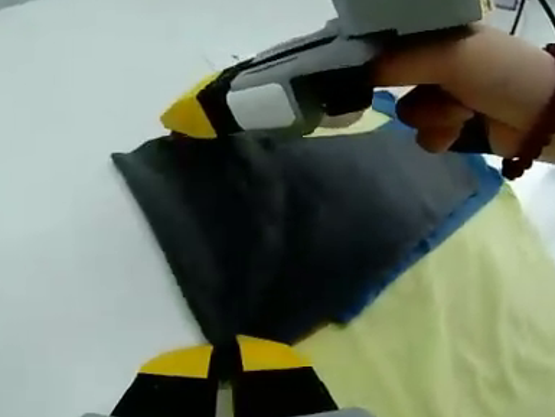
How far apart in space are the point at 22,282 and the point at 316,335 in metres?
0.15

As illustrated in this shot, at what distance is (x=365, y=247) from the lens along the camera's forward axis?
172 mm

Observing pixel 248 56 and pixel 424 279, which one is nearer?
pixel 424 279

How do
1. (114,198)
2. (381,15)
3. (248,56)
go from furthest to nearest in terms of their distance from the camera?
(248,56) > (114,198) > (381,15)

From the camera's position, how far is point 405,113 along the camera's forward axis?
146 mm

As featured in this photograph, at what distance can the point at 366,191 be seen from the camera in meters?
0.20

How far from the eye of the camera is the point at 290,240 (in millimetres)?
162

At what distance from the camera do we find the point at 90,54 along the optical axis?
10.56 inches

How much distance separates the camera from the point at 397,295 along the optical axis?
0.16m

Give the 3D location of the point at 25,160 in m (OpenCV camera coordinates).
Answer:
(-0.170, -0.033, 0.155)

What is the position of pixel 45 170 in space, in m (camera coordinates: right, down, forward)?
(-0.148, -0.025, 0.155)

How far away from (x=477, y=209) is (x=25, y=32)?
0.65 meters

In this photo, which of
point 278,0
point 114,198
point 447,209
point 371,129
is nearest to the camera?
point 114,198

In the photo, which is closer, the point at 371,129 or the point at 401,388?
the point at 401,388

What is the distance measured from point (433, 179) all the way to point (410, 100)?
0.403 feet

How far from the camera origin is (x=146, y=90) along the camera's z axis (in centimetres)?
23.6

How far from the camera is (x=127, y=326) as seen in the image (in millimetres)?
116

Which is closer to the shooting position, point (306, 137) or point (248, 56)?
point (306, 137)

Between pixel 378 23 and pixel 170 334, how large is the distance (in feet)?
0.51

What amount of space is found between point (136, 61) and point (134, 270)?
0.799 feet

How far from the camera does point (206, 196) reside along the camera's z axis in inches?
6.55

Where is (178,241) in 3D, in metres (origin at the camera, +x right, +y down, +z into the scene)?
(-0.049, 0.017, 0.144)

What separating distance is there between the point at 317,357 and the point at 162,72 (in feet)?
0.90
